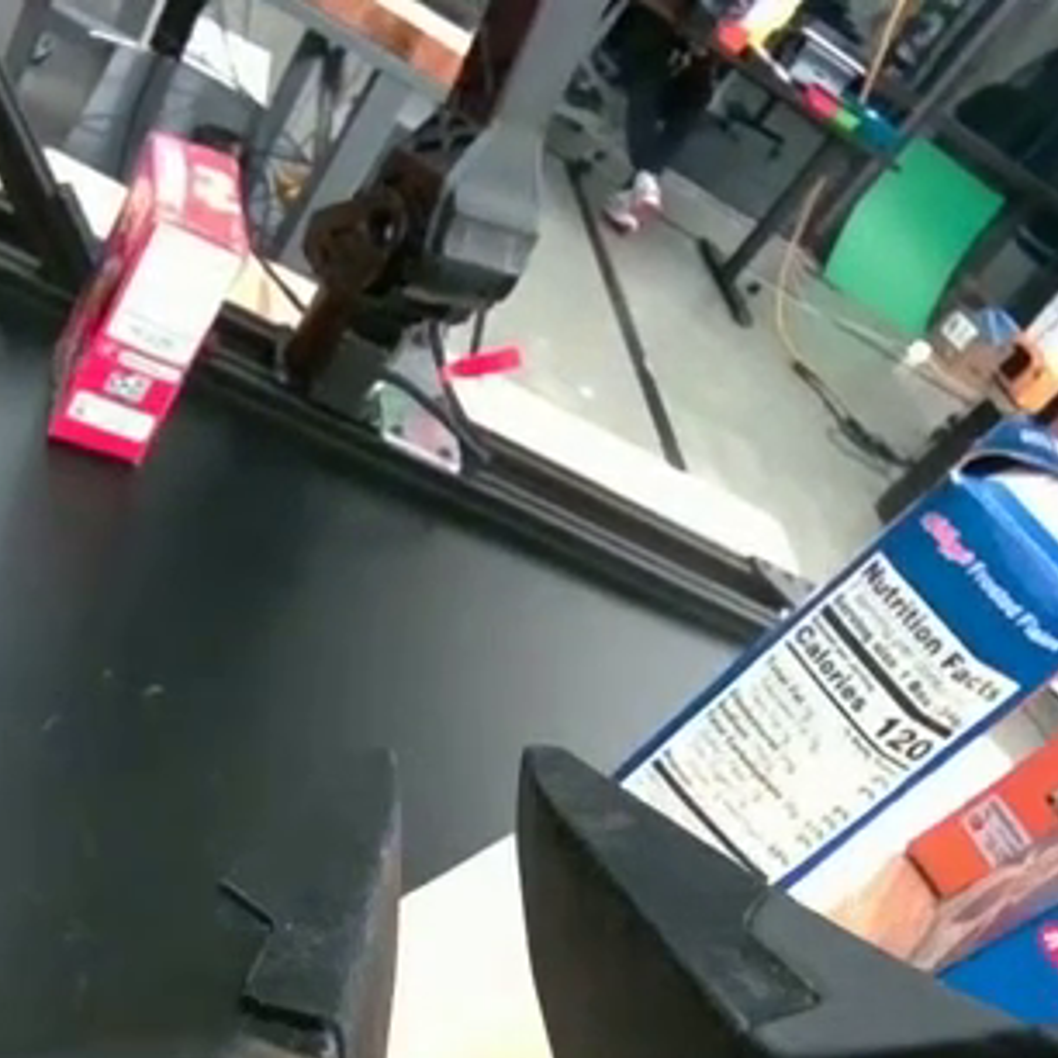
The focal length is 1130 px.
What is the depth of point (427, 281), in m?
0.54
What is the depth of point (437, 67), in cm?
143.1
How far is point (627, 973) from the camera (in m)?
0.07
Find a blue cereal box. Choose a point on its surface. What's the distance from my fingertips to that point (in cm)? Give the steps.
Where the fingertips would meet: pixel (480, 806), depth ≈ 10.9 cm
Blue cereal box: pixel (959, 610), depth ≈ 19.4 cm
Forward = object depth - fingertip depth = 19.4 - 10.9 = 8.5 cm
Right of the fingertips ≈ 9.1 cm
Down from the fingertips ≈ -1.9 cm
Total distance = √(forward² + right² + down²) = √(8.5² + 9.1² + (-1.9)²) = 12.6 cm
